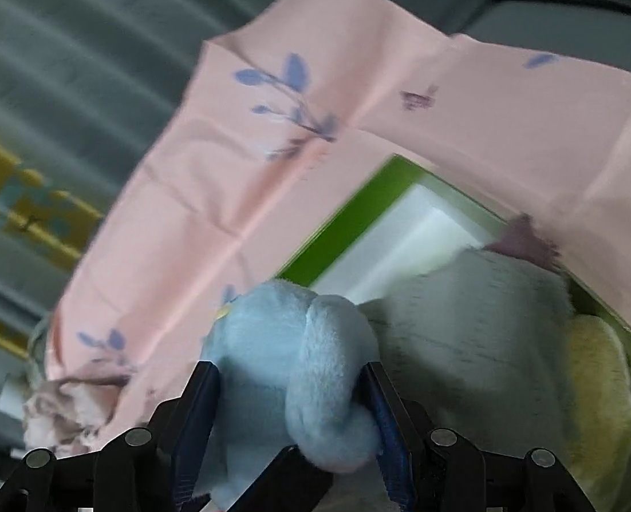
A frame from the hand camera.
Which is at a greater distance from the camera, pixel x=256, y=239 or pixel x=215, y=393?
pixel x=256, y=239
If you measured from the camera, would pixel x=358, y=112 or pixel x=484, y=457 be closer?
pixel x=484, y=457
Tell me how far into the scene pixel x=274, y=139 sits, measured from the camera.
approximately 50.2cm
